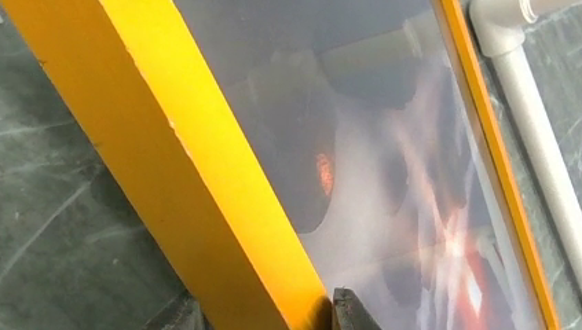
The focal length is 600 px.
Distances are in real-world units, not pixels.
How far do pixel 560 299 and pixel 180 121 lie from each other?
1.800 ft

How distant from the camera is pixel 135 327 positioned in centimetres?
25.6

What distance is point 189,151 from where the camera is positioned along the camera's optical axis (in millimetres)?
117

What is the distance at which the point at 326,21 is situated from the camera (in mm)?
203

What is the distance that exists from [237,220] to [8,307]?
0.467 ft

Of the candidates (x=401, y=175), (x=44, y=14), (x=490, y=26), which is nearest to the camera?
(x=44, y=14)

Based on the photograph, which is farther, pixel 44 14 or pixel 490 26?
pixel 490 26

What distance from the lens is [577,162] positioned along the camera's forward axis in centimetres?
61.9

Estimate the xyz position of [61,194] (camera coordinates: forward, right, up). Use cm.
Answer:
(24.1, -9.3, -1.2)

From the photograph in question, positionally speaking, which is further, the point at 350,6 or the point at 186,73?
the point at 350,6

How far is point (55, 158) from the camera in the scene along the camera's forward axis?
241 mm

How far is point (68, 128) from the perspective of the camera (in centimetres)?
24.6

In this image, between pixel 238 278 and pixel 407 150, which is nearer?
pixel 238 278

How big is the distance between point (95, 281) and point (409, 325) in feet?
0.425

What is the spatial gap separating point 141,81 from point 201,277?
0.046 metres

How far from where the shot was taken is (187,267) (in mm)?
132

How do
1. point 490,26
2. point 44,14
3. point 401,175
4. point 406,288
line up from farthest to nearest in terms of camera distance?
1. point 490,26
2. point 401,175
3. point 406,288
4. point 44,14

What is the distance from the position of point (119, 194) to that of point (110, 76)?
153 millimetres

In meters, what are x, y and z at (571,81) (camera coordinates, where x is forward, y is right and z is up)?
(0.626, 0.290, 0.085)

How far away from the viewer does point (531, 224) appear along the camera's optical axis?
0.533 metres

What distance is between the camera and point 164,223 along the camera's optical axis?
0.128m

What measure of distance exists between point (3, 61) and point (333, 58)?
12.8 centimetres

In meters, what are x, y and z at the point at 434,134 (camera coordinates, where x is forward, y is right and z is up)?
(0.286, 0.068, 0.014)
